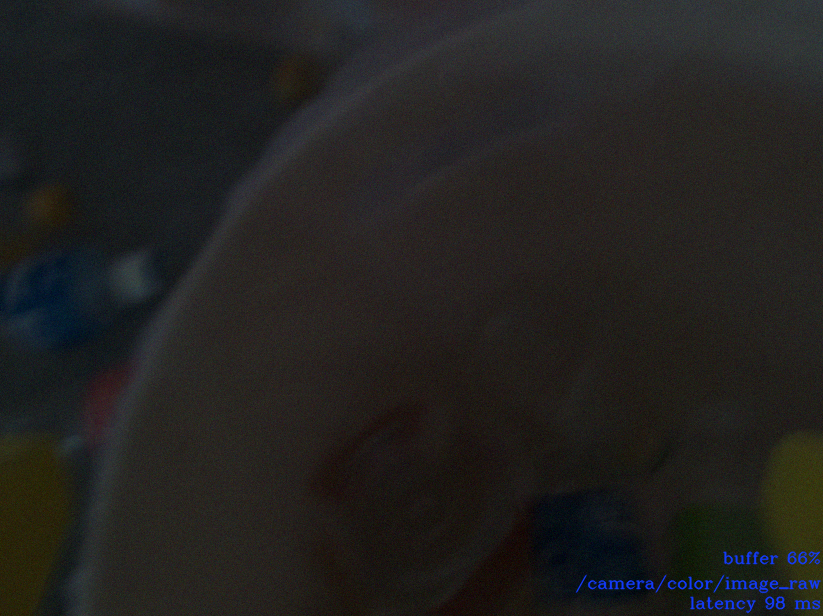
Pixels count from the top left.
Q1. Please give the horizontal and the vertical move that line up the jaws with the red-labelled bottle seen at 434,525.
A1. Right by 0.6 centimetres; down by 11.6 centimetres.

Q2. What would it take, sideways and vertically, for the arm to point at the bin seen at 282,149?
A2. Left by 3.4 centimetres; up by 0.8 centimetres.

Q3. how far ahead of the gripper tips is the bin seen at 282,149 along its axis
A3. About 9.7 centimetres.

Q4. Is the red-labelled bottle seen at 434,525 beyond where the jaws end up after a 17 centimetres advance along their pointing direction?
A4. No.

